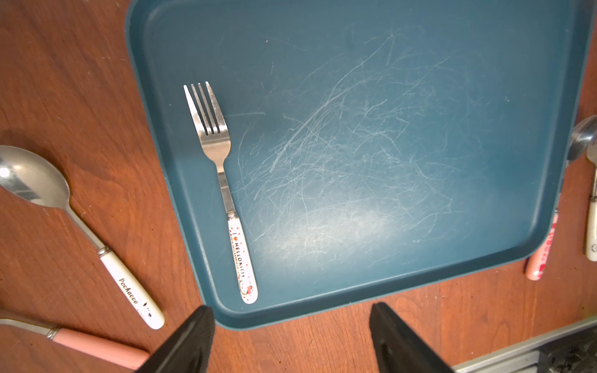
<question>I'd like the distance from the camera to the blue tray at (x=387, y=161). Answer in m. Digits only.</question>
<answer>0.195</answer>
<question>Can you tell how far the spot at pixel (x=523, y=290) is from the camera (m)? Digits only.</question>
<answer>0.276</answer>
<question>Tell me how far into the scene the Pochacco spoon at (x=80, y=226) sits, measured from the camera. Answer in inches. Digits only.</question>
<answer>6.6</answer>
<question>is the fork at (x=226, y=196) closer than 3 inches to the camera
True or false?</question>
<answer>False</answer>
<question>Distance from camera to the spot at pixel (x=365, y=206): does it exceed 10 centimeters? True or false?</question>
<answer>True</answer>
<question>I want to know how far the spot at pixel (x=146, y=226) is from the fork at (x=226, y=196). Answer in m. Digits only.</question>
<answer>0.074</answer>
